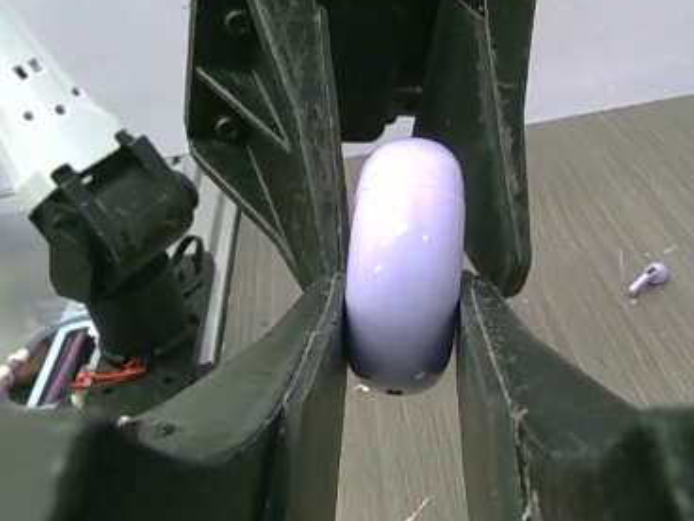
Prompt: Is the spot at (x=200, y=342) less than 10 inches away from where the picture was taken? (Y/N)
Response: N

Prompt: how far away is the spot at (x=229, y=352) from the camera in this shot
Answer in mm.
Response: The depth is 530 millimetres.

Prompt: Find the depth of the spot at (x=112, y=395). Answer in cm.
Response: 50.2 centimetres, roughly.

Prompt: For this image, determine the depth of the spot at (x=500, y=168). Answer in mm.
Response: The spot at (x=500, y=168) sits about 171 millimetres away.

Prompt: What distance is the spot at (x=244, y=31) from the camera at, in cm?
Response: Maybe 18.8 centimetres.

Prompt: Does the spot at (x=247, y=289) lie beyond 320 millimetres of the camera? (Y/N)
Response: Y

